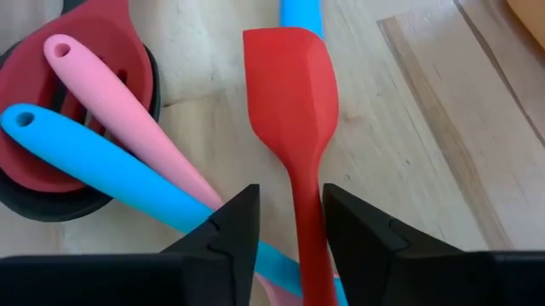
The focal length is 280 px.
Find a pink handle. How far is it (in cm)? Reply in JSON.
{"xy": [88, 77], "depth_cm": 11.1}
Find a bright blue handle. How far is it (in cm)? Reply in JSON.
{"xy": [305, 14], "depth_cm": 13.0}
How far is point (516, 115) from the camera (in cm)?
12.2
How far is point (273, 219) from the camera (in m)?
0.117
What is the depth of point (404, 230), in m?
0.069
